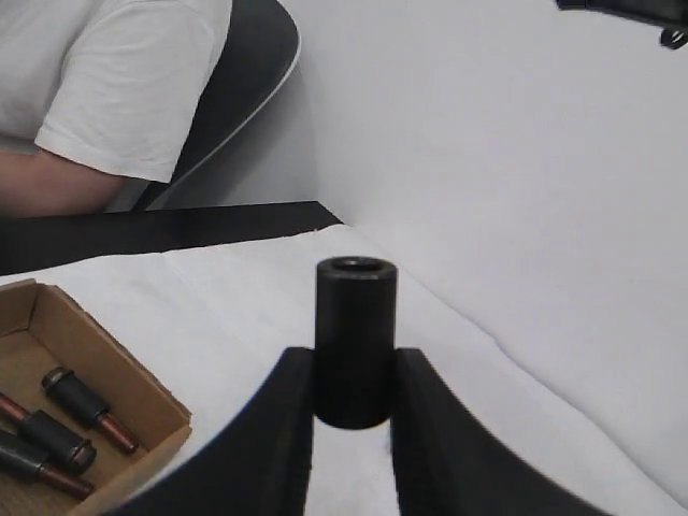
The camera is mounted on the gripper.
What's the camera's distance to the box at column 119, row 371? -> Along the camera's viewing axis, the box at column 119, row 371 is 34.9 centimetres out.
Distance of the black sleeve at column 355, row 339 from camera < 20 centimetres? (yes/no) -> Yes.
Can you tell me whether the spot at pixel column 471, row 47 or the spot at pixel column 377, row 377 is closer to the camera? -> Between the spot at pixel column 471, row 47 and the spot at pixel column 377, row 377, the one closer to the camera is the spot at pixel column 377, row 377.
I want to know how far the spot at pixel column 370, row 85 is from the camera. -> The spot at pixel column 370, row 85 lies at roughly 78.0 centimetres from the camera.
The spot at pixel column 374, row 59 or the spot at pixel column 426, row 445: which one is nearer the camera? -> Of the two, the spot at pixel column 374, row 59 and the spot at pixel column 426, row 445, the one nearest the camera is the spot at pixel column 426, row 445.
